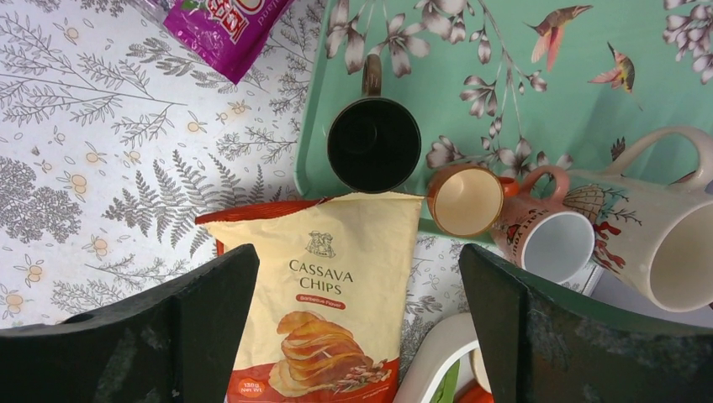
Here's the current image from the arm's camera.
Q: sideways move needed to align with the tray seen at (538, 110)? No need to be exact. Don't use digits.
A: right seven inches
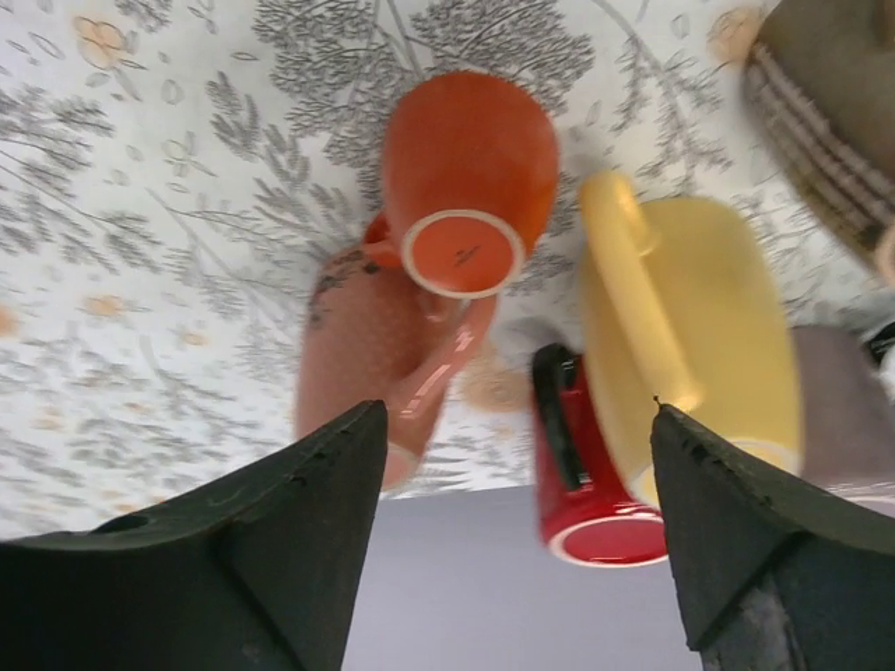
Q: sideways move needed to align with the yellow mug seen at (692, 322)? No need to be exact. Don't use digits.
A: right two inches
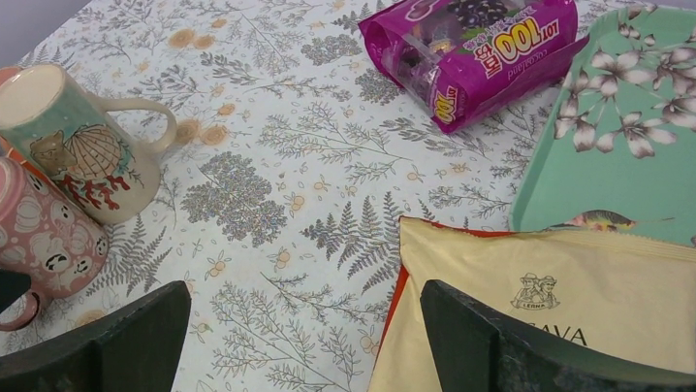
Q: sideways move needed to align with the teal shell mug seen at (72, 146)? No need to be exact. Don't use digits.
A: left eight inches
